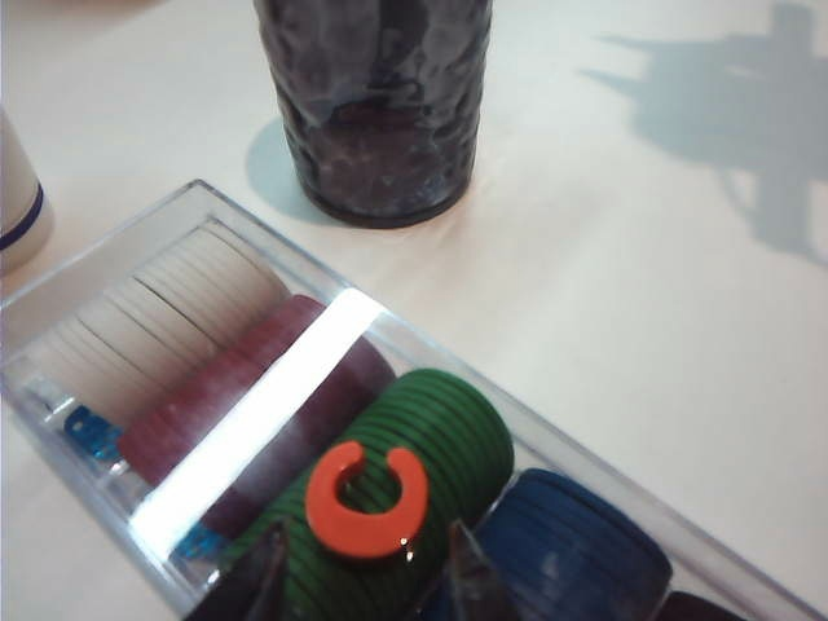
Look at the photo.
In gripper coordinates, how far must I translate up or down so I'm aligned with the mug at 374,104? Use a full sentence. For the arm to point straight at the mug at 374,104, its up/down shift in gripper coordinates is 1.9 in up.
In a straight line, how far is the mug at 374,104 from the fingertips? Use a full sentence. The mug at 374,104 sits 5.2 in from the gripper's fingertips.
